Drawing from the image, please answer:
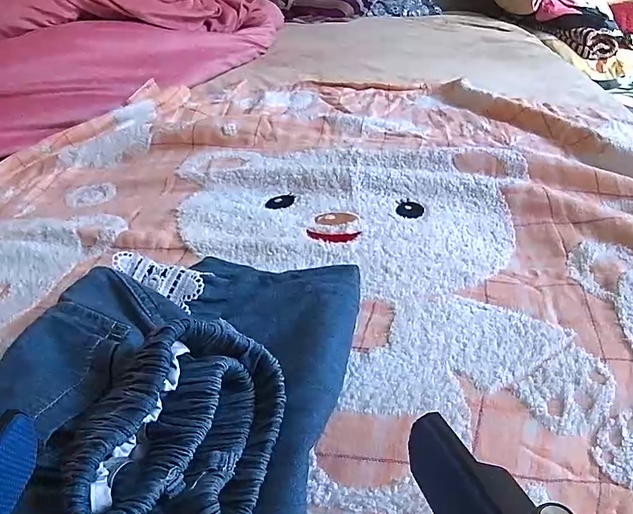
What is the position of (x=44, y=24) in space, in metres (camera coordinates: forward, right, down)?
(0.662, -0.461, -0.431)

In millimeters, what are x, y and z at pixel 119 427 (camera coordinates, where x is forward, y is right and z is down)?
(154, -71, 63)

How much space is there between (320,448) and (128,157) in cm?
48.1

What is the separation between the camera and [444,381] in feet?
0.798

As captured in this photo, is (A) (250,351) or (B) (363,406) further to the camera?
(B) (363,406)

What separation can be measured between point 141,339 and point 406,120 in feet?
1.592

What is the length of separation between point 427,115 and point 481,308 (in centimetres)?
39.9

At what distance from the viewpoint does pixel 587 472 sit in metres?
0.191

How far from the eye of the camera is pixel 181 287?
0.277 m

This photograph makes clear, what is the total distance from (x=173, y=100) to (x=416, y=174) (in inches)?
20.11

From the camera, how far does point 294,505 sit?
0.166 m

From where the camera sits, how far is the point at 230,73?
96.6 cm

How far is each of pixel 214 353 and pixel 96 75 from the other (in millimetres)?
684

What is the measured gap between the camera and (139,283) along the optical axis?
0.263 meters

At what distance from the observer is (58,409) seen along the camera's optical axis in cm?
18.3

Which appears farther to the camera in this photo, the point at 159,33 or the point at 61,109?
the point at 159,33

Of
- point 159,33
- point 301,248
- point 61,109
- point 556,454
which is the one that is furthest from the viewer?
point 159,33

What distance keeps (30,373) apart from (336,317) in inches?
6.44

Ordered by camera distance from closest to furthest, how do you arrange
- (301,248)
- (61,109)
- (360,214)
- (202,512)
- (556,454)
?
(202,512) < (556,454) < (301,248) < (360,214) < (61,109)

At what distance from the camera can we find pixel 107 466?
14.5cm

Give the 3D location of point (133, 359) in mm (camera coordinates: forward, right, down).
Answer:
(187, -77, 44)

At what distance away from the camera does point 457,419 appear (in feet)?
0.718

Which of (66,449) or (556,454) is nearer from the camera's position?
(66,449)
